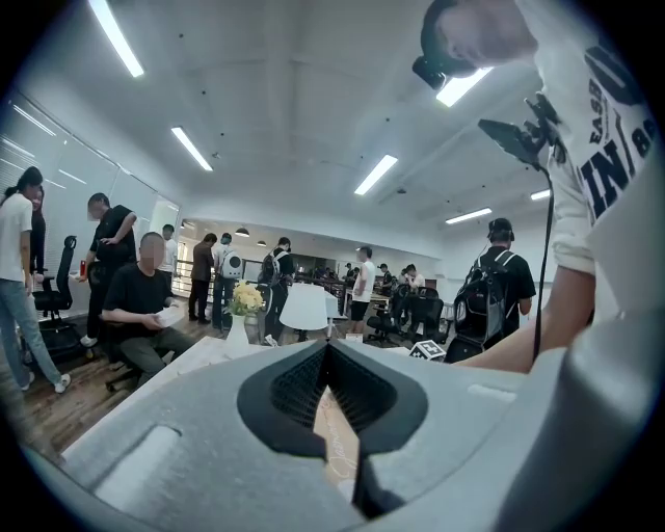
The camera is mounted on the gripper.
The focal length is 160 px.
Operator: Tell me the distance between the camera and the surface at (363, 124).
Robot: 2.06 m.
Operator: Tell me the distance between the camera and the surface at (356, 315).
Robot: 2.48 m.
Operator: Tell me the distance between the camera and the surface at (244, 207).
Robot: 3.43 m.
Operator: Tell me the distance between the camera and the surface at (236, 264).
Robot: 2.22 m.
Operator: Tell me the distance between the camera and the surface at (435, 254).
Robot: 4.60 m.
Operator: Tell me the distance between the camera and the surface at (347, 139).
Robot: 2.45 m.
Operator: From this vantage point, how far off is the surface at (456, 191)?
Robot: 2.87 m.
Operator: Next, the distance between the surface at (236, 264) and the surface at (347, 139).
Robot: 2.92 m.
